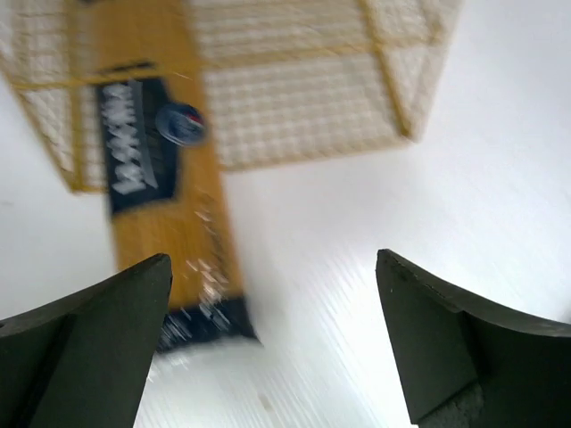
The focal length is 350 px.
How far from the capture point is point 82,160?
251 mm

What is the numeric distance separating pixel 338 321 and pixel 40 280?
7.89 inches

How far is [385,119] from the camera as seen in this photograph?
28.8cm

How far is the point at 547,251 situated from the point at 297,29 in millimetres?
273

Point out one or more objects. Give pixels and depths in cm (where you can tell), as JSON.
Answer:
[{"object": "golden wire shelf", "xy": [304, 88]}, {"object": "dark label", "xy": [159, 168], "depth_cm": 22.4}]

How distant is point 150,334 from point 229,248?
103 mm

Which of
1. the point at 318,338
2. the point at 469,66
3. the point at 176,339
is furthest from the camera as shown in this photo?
the point at 469,66

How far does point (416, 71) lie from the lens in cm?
30.4

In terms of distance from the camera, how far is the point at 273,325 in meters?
0.238

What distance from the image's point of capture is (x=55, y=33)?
0.277 m

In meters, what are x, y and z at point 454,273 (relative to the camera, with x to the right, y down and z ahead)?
(0.124, 0.042, 0.261)

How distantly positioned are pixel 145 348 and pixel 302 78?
242mm

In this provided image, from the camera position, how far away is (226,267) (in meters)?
0.219

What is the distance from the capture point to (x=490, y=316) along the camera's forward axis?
7.9cm

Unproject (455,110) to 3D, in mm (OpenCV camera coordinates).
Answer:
(144, -91, 299)

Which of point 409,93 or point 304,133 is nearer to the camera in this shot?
point 304,133

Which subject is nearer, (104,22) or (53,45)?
(104,22)

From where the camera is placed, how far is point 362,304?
248 millimetres
